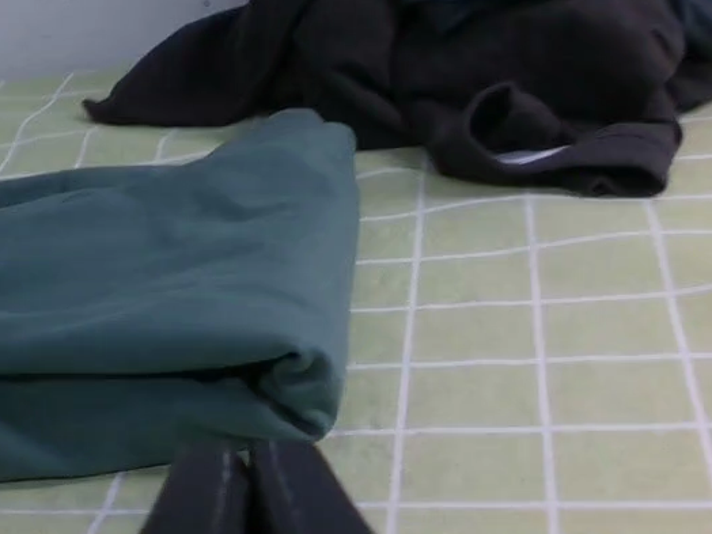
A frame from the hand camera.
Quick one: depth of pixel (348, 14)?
Approximately 64.2 centimetres

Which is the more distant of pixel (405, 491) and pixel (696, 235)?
Pixel (696, 235)

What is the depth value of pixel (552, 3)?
Approximately 60.7 centimetres

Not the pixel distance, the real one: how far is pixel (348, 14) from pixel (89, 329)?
Approximately 28.3 centimetres

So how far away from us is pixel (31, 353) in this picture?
Approximately 42.0 centimetres

